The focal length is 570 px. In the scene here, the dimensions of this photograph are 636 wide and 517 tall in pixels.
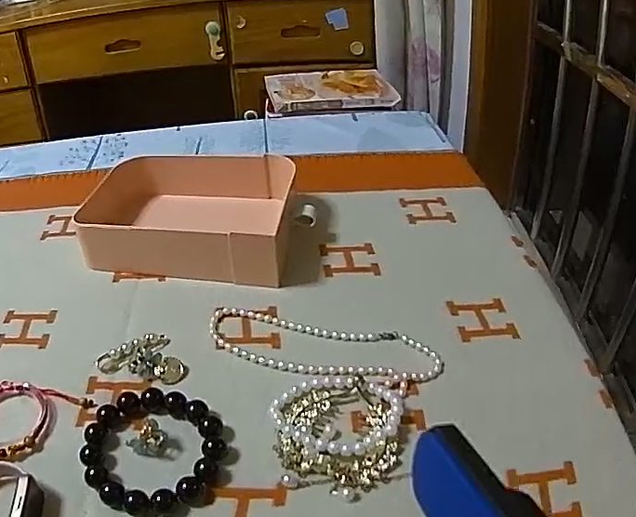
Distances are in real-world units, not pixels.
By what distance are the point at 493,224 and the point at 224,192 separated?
259 mm

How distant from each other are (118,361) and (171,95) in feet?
4.28

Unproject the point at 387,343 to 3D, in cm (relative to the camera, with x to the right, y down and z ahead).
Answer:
(4.9, 5.8, 39.4)

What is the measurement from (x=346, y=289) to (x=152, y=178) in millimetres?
237

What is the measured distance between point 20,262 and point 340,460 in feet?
1.13

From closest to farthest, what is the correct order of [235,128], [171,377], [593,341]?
[171,377] → [235,128] → [593,341]

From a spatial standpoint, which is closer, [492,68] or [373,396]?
[373,396]

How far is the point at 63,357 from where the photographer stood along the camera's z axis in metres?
0.38

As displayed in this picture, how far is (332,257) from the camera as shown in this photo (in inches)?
18.62

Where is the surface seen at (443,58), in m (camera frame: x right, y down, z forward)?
(0.306, -0.451, 1.234)

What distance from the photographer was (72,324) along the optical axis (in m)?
0.40

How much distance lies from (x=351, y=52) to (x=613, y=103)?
0.69 meters

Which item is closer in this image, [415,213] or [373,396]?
[373,396]

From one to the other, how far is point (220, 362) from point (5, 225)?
309mm

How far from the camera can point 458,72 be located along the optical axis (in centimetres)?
120.7

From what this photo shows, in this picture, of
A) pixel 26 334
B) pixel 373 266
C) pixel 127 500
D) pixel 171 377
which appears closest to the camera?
pixel 127 500

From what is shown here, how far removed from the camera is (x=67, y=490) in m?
0.29

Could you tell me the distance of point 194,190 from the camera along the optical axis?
0.55 m

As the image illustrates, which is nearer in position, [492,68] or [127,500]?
[127,500]

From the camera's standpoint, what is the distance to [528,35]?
977 mm

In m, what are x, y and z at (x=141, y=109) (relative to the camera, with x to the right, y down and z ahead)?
(-0.501, -0.440, 1.562)

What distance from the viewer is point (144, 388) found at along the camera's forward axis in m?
0.35

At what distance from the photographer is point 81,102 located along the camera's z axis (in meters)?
1.46
